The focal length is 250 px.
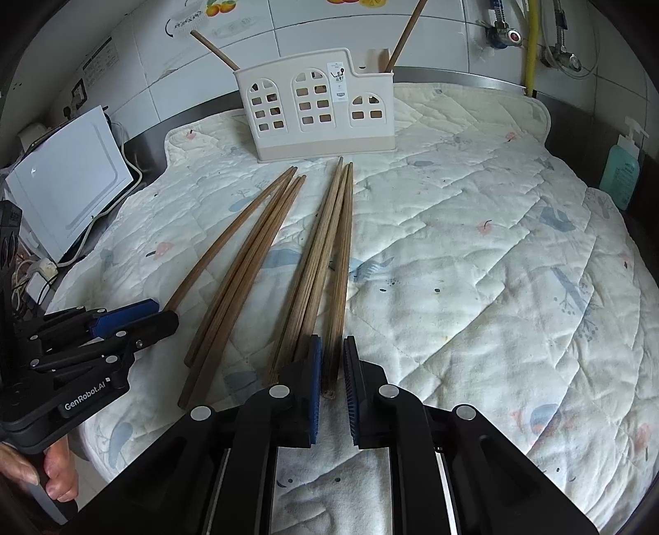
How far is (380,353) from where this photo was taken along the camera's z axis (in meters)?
0.122

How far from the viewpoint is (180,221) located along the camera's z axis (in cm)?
24.9

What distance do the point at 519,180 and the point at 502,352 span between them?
23.1 cm

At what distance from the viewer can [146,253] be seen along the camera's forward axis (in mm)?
221

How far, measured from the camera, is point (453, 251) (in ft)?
0.516

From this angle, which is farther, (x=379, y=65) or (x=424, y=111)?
(x=424, y=111)

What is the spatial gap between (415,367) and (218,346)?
10.8 centimetres

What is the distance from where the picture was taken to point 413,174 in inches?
9.33

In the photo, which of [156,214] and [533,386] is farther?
[156,214]

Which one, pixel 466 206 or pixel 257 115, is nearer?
pixel 466 206

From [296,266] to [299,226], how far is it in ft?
0.157

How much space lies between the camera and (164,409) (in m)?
0.112

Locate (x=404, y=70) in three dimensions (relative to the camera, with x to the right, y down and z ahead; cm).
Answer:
(12.4, -34.4, 29.5)

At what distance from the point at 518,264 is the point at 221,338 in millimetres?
199

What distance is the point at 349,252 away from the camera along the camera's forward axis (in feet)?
0.554

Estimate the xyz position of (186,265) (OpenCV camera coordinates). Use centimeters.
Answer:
(-12.3, -1.3, 19.5)

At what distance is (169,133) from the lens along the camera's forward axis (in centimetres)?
40.8
